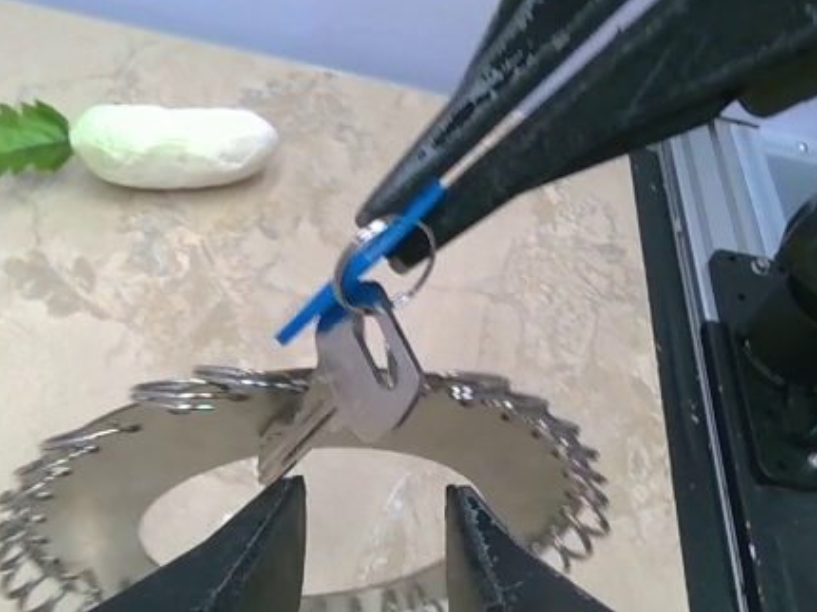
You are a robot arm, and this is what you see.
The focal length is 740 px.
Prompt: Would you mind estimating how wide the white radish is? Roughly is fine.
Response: 50 mm

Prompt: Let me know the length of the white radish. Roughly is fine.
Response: 126 mm

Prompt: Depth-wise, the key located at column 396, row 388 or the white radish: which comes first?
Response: the key

